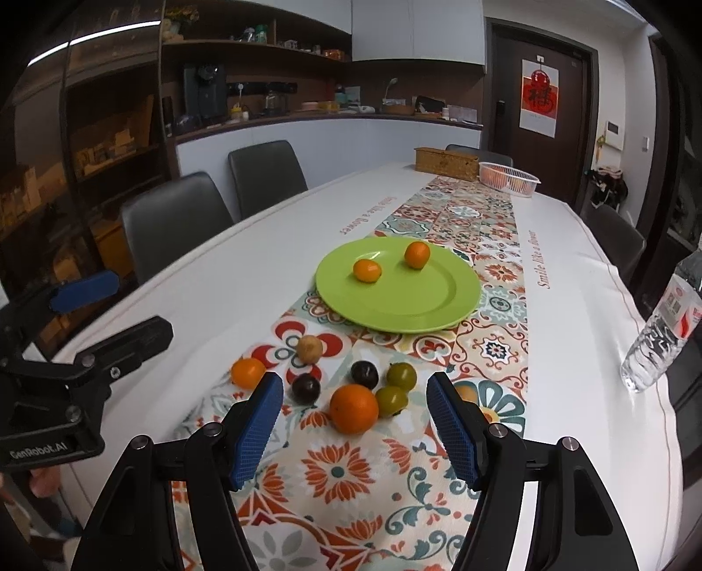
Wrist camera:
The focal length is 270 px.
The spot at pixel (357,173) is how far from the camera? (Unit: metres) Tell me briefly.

The spot at pixel (357,173) sits 0.936 metres from the camera.

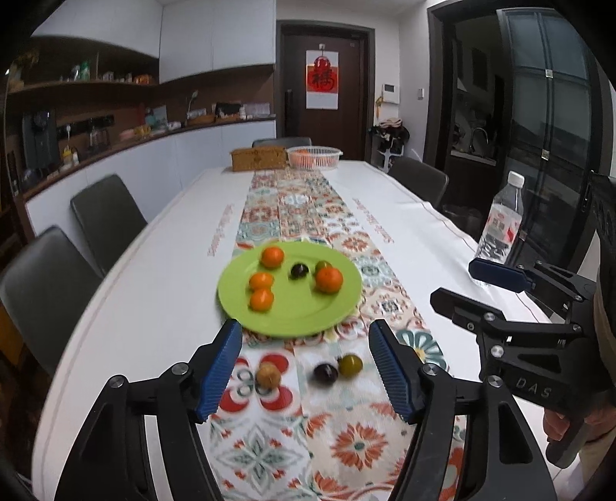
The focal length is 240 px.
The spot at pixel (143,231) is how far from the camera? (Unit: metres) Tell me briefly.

The spot at pixel (143,231) sits 0.554 metres from the camera.

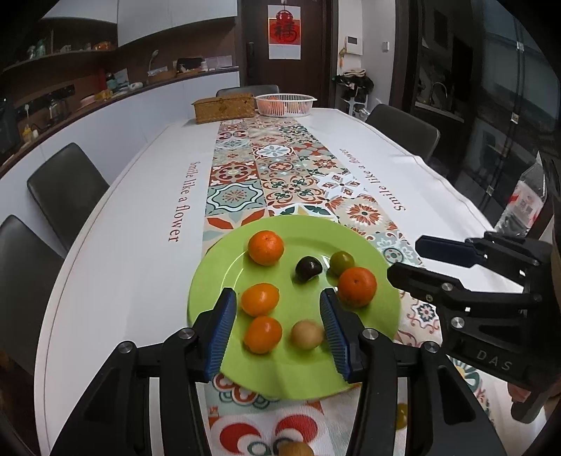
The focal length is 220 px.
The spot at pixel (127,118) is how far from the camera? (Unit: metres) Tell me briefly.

The spot at pixel (127,118) sits 1.121 metres from the camera.

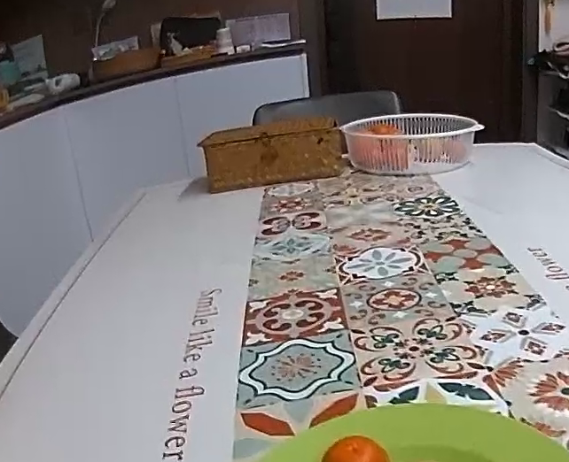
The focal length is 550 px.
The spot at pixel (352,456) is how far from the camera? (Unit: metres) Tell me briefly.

The spot at pixel (352,456) sits 0.283 metres from the camera.

